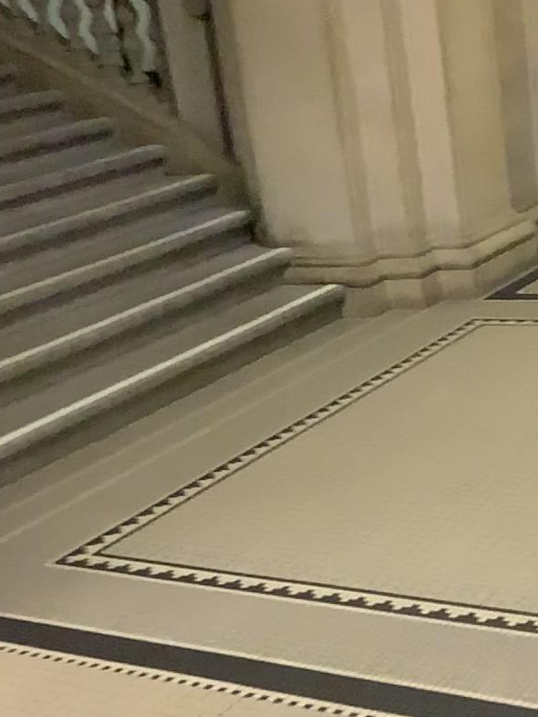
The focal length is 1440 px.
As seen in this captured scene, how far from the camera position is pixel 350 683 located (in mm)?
3263

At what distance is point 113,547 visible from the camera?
4.31 m

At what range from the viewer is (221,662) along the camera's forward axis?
11.4ft

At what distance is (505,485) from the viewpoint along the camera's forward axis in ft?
13.9
